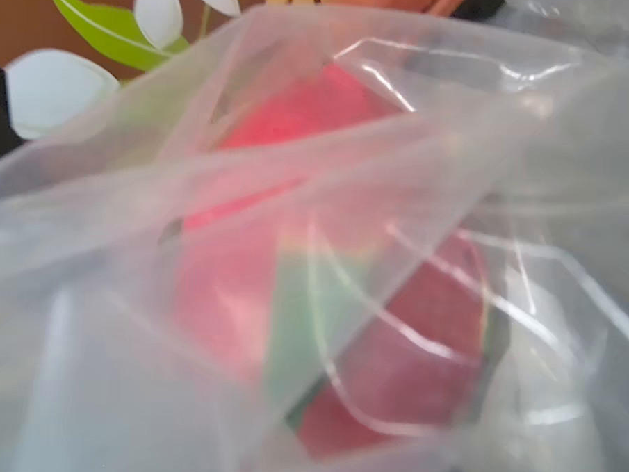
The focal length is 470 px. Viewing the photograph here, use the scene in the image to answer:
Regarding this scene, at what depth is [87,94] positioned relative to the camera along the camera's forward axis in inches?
17.38

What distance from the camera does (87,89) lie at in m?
0.440

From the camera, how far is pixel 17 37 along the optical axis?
0.408 m

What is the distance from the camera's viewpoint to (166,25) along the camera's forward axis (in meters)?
0.447

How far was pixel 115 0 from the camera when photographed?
0.425 m

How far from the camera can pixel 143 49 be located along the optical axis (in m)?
0.447

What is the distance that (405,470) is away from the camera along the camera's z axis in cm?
10.8
